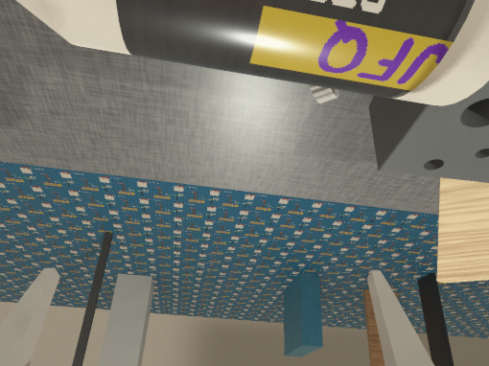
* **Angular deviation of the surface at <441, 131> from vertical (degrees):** 90
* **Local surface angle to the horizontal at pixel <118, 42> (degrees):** 26
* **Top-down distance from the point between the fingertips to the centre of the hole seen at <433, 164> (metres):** 0.09
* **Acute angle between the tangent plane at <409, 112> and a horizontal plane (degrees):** 90
